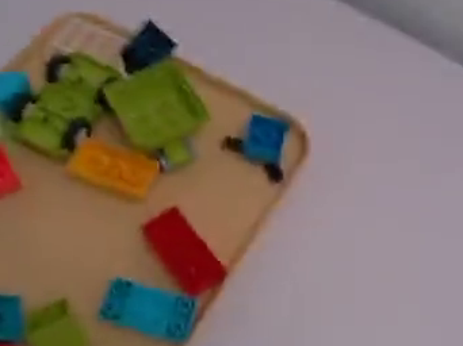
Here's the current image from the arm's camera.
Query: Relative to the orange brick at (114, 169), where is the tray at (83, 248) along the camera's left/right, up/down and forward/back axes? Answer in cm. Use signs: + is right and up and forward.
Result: -2.2, -6.1, -1.0
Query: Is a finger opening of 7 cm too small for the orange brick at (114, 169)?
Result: No
